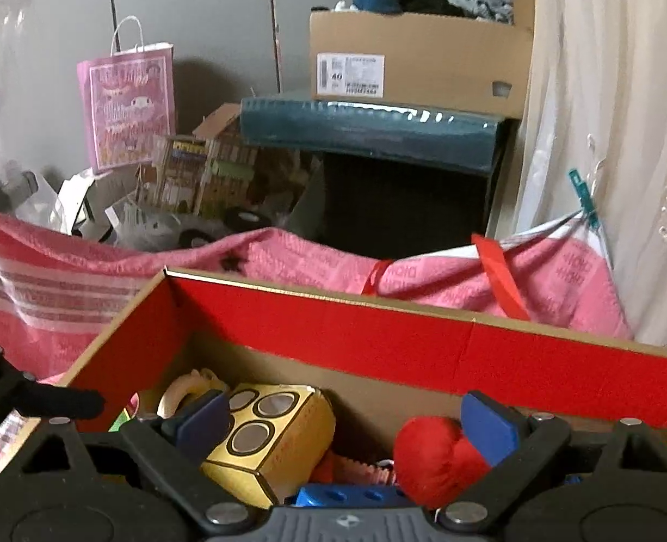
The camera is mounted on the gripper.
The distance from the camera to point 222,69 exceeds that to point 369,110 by 40 cm.
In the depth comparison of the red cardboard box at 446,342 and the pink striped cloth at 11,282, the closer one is the red cardboard box.
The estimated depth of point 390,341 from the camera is 31 cm.
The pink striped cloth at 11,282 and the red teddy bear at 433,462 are 52 cm apart.
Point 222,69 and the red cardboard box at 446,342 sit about 88 cm from each other.
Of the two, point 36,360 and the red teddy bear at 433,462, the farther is point 36,360.
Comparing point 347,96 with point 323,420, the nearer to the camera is point 323,420.
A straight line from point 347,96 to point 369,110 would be 4 cm long.
